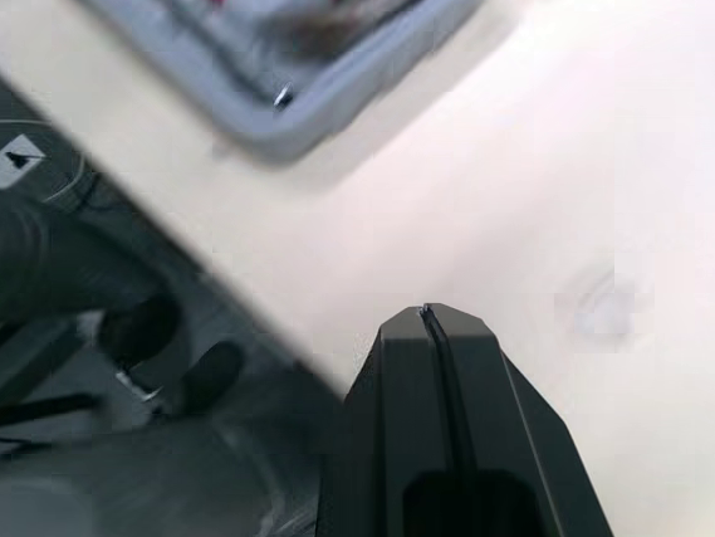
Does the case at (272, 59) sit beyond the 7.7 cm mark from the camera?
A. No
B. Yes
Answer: B
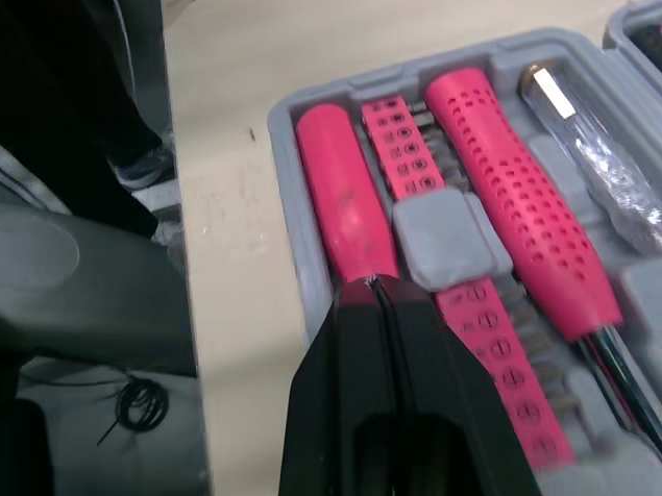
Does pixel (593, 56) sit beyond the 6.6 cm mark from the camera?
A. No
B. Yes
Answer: B
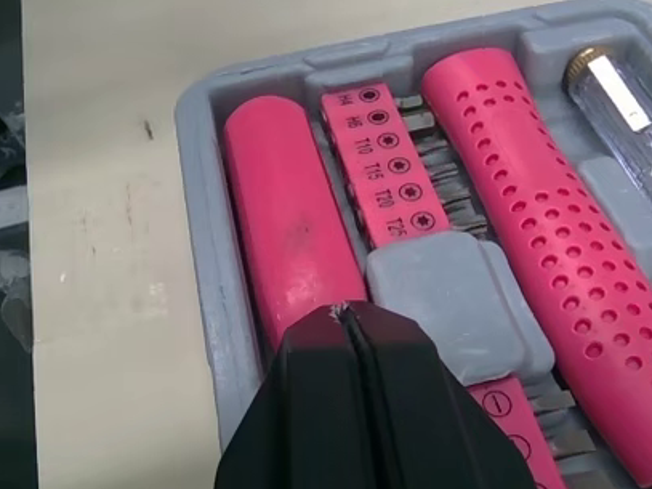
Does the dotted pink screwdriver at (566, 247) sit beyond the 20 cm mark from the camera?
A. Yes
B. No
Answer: B
